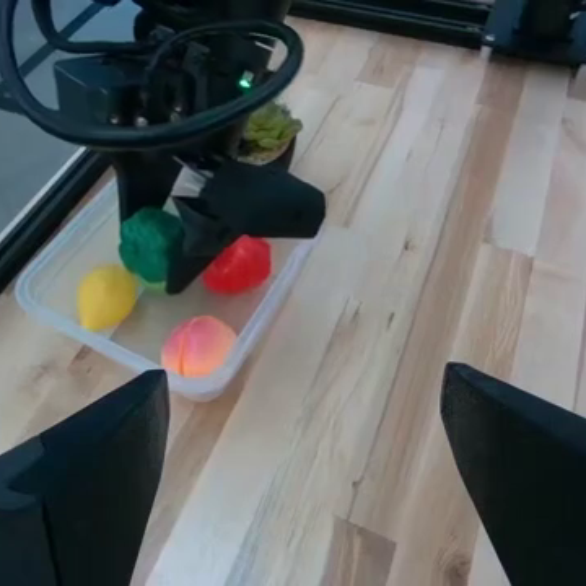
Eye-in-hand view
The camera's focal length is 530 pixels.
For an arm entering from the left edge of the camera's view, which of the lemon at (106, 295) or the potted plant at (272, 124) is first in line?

The lemon.

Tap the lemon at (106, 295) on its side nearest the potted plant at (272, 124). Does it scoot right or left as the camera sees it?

Left.

